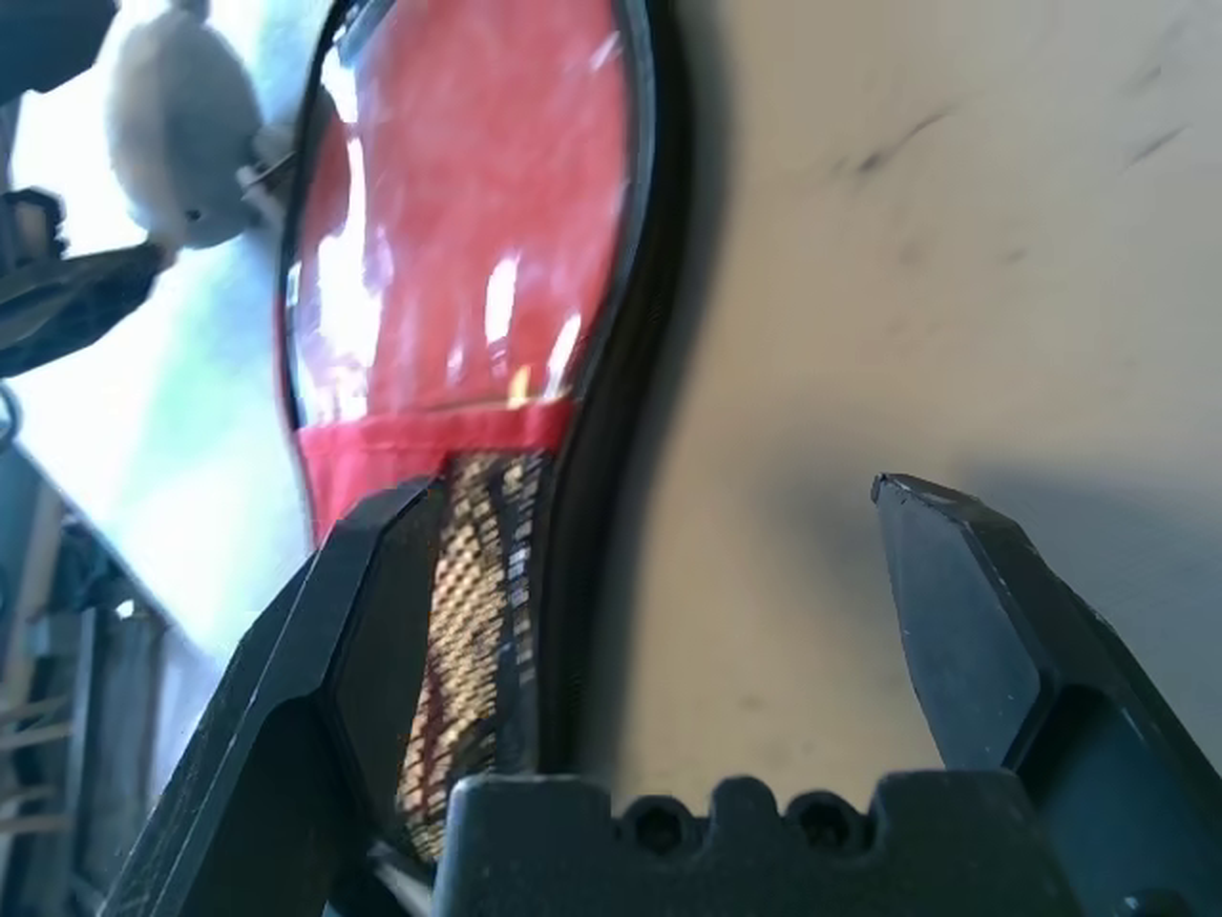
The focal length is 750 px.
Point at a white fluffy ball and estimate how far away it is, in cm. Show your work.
Location: (184, 125)
Edge pixels: (110, 163), (255, 98)
Span in the image = √((255 − 110)² + (163 − 98)²) = 159 px
Physical span ≈ 6.7 cm
Distance from the camera = focal length × physical span / span in the image = 750 × 6.7 / 159 = 31.6 cm
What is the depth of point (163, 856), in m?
0.061
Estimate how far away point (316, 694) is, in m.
0.074
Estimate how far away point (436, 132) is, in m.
0.240
